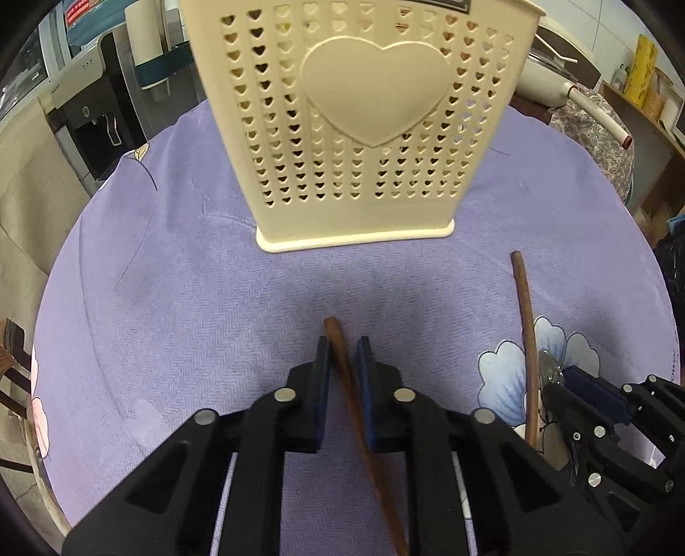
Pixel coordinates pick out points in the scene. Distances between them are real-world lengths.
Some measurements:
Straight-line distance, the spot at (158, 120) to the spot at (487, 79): 73 cm.
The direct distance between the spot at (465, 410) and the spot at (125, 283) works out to 23 cm.
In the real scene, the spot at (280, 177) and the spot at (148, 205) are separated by 16 cm, point to point.
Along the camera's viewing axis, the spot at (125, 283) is 15 cm out.
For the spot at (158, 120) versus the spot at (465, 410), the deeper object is the spot at (158, 120).
